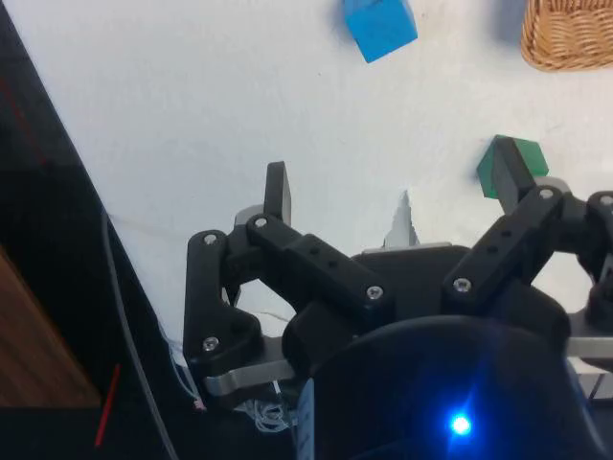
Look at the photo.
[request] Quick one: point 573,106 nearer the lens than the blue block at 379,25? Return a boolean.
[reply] false
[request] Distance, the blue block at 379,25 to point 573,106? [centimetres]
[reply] 24 centimetres
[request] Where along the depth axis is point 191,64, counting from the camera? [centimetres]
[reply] 58 centimetres
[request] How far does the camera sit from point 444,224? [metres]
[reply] 0.73 metres
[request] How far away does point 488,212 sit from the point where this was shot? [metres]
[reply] 0.71 metres
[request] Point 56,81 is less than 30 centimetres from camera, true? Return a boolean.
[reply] false
